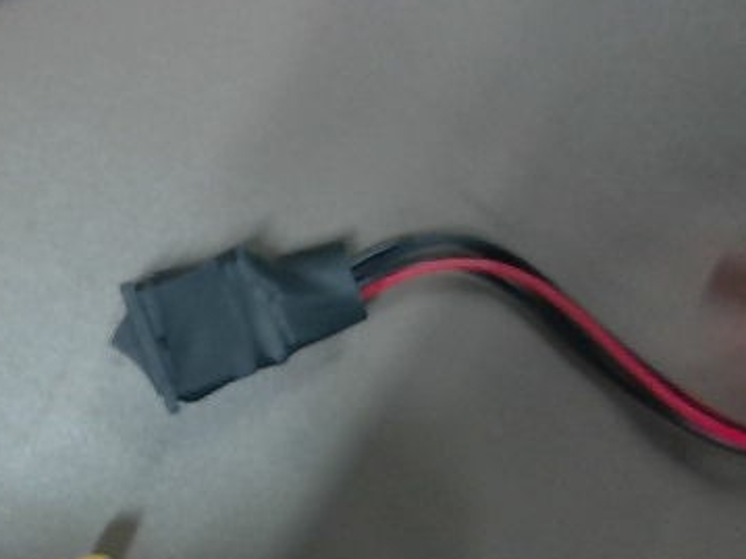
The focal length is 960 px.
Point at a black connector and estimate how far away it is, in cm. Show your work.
Pixel: (229, 316)
Endpoints: (128, 356), (347, 260)
Size in the image = √((347 - 128)² + (356 - 260)²) = 239 px
Physical size ≈ 3.7 cm
Depth = focal length · physical size / size in the image = 960 · 3.7 / 239 = 14.9 cm
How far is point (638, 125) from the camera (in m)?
0.157
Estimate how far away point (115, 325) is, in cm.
16.1
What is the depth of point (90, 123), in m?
0.159
